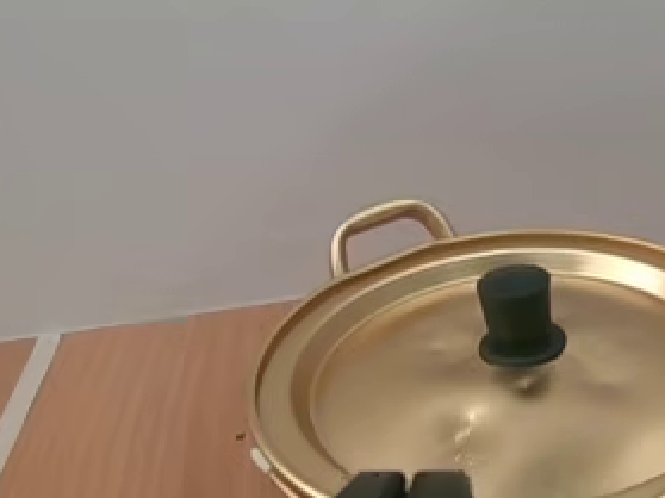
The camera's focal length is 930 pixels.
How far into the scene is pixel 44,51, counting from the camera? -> 46 cm
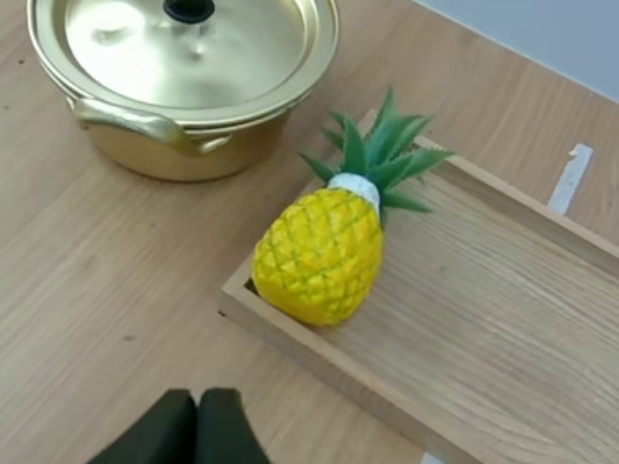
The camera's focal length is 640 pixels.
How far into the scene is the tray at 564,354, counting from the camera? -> 35 cm
